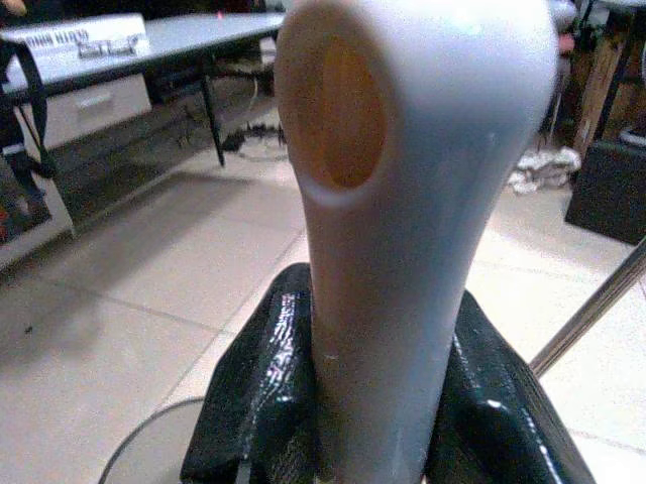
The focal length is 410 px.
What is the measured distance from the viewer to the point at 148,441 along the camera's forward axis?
0.585 m

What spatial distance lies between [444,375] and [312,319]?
2.1 cm

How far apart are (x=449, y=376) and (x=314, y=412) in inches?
0.81

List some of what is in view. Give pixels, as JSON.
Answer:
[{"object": "white broom handle", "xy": [404, 202]}]

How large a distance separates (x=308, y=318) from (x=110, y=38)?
4.015ft

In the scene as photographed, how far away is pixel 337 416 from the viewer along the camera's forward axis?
0.205ft

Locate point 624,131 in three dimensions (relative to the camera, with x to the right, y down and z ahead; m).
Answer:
(0.861, -0.324, 1.181)

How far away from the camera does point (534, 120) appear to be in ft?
0.178

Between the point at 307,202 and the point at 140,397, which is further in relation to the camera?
the point at 140,397

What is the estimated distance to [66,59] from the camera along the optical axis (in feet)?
2.706

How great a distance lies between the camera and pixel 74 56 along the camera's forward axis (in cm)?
85.7

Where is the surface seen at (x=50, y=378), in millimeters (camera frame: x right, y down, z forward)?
(-620, 305, 925)

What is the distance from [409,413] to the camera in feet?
0.195

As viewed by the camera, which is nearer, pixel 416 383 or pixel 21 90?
pixel 416 383

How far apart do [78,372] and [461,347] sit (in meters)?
1.087

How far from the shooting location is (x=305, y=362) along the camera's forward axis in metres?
0.060

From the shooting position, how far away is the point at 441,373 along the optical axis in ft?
0.195

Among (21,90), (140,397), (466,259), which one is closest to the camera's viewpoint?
(466,259)
